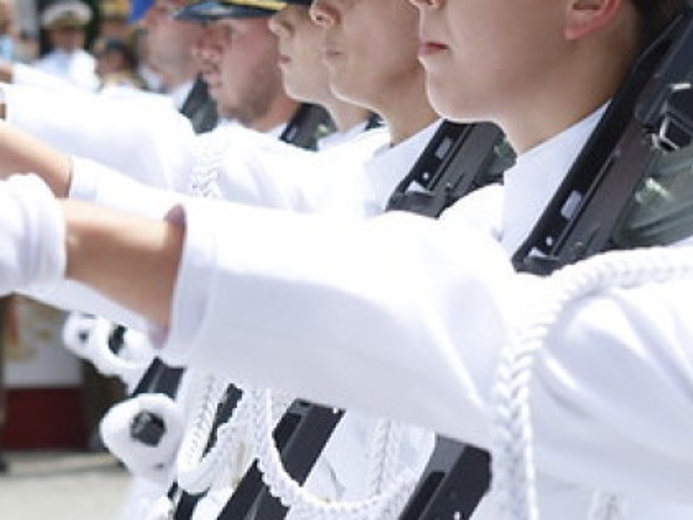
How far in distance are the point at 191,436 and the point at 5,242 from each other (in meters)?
3.01

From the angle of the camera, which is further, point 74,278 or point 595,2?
point 595,2

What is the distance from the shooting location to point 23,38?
16284mm

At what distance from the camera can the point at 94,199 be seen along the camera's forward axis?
333cm

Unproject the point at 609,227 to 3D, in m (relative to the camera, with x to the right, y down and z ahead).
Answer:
(0.32, -0.04, 3.42)

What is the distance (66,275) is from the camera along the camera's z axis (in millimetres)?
2274

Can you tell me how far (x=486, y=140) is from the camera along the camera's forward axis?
4535 millimetres

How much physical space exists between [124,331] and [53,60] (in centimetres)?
718

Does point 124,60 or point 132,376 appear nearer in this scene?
point 132,376

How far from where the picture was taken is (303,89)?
596 cm

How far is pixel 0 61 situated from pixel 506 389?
8787mm

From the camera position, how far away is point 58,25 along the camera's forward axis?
1511cm

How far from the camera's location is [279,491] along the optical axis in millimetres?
3907

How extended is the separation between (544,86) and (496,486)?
51.2 inches

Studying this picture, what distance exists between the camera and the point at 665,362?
259 centimetres

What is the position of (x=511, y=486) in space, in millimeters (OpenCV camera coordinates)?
(143, 197, 2474)

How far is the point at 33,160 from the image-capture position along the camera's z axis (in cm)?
370

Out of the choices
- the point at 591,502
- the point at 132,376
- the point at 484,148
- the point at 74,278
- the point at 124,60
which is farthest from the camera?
the point at 124,60

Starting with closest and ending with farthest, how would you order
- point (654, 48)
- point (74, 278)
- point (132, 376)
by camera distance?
point (74, 278)
point (654, 48)
point (132, 376)

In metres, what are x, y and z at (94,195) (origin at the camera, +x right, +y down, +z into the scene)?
(-0.29, -0.08, 3.36)

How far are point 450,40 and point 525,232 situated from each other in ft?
0.89

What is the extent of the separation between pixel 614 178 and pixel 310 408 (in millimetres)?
965

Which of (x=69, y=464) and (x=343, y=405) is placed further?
(x=69, y=464)
